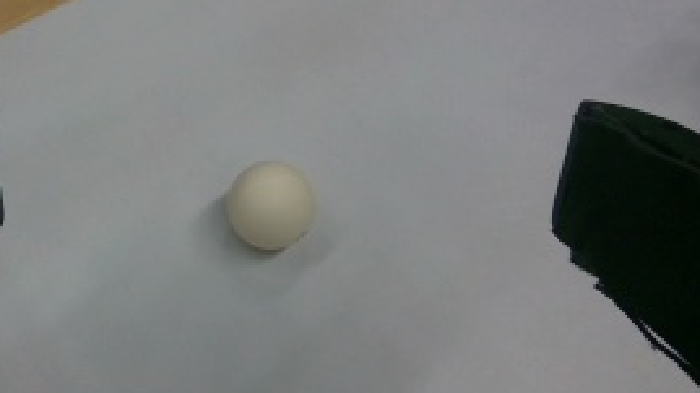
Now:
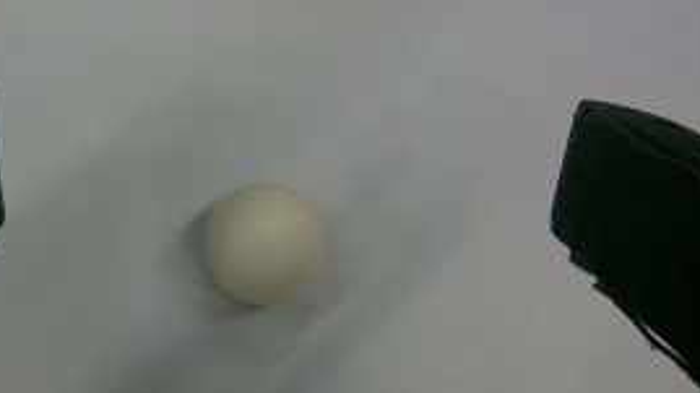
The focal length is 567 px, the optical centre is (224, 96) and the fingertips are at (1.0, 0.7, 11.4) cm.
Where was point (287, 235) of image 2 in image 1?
[282, 190]
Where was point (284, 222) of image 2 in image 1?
[280, 181]
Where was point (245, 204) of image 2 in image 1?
[251, 174]
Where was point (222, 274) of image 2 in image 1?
[236, 224]
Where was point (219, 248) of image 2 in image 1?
[233, 201]
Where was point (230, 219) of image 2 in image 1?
[239, 185]
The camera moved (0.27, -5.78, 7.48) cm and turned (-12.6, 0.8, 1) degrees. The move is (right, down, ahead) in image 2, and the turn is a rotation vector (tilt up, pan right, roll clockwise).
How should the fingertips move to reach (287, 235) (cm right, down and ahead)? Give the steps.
In image 1: (282, 190)
Lens distortion: small
Corrected for the turn = (282, 190) rotated by (12.6, -0.8, -1) degrees = (274, 63)
Disparity in y = 63 − 235 = -172 px
Pixels from centre = 63 − 96 = -33 px
Depth = (focal length × move down − pixels from centre × move ahead) / disparity = (567 × (-5.78) − (-33) × 7.48) / (-172) = (-3277.26 − (-246.84)) / (-172) = -3030.42 / (-172) = 17.6 cm
Right of the camera = (x − centre x) × depth / focal length = (287 − 224) × 17.6 / 567 = 2.0 cm
Down from the camera = (y − centre y) × depth / focal length = (235 − 96) × 17.6 / 567 = 4.3 cm
Offset = (right, down, depth) − fingertips = (2.0, 4.3, 17.6) − (1.0, 0.7, 11.4) = (1.0, 3.6, 6.2) cm
If I closed now, would that point be between the fingertips? no
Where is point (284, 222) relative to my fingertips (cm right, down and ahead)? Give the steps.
In image 1: (280, 181)
Lens distortion: small
Corrected for the turn = (280, 181) rotated by (12.6, -0.8, -1) degrees = (272, 55)
Disparity in y = 55 − 222 = -167 px
Pixels from centre = 55 − 96 = -41 px
Depth = (focal length × move down − pixels from centre × move ahead) / disparity = (567 × (-5.78) − (-41) × 7.48) / (-167) = (-3277.26 − (-306.68)) / (-167) = -2970.58 / (-167) = 17.8 cm
Right of the camera = (x − centre x) × depth / focal length = (284 − 224) × 17.8 / 567 = 1.9 cm
Down from the camera = (y − centre y) × depth / focal length = (222 − 96) × 17.8 / 567 = 4.0 cm
Offset = (right, down, depth) − fingertips = (1.9, 4.0, 17.8) − (1.0, 0.7, 11.4) = (0.9, 3.3, 6.4) cm
If I closed now, would that point be between the fingertips? no
